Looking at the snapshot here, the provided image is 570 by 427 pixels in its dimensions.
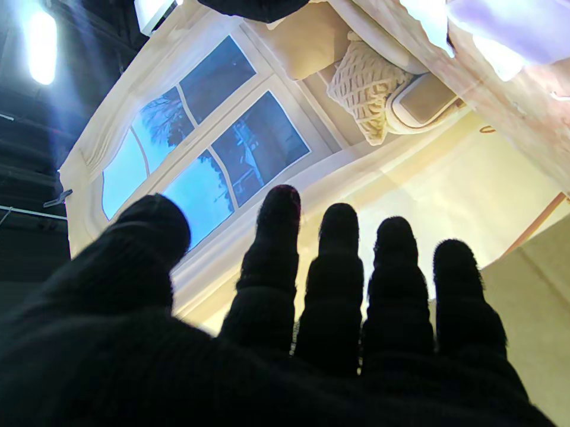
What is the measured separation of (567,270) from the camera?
162 millimetres

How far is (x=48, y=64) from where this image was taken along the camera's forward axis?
2721 mm

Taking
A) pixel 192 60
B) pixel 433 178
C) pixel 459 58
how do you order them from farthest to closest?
pixel 192 60
pixel 433 178
pixel 459 58

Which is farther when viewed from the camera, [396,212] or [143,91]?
[143,91]

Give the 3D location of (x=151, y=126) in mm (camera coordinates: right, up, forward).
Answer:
(-387, 257, 978)

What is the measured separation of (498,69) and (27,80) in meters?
3.680

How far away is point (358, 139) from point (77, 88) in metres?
3.574

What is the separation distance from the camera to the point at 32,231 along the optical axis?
274.5cm

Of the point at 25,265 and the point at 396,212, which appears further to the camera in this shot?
the point at 25,265

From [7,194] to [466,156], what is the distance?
3.232 meters

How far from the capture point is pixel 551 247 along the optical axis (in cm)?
16.9

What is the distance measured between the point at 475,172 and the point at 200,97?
2.347ft

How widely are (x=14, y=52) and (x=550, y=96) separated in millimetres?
3779

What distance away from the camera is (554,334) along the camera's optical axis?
158 mm

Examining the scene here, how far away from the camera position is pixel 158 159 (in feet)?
3.043

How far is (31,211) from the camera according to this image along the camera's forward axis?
2.751 metres

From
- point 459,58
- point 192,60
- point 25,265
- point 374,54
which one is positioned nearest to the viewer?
point 459,58

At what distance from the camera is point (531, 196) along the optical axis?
48.5 cm

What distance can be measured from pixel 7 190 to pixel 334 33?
9.642 feet

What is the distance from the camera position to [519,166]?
505 millimetres

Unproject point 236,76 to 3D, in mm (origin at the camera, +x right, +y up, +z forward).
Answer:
(-127, 363, 862)

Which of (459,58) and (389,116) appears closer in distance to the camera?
(459,58)

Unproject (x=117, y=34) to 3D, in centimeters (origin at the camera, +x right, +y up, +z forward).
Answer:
(-190.1, 203.7, 379.9)
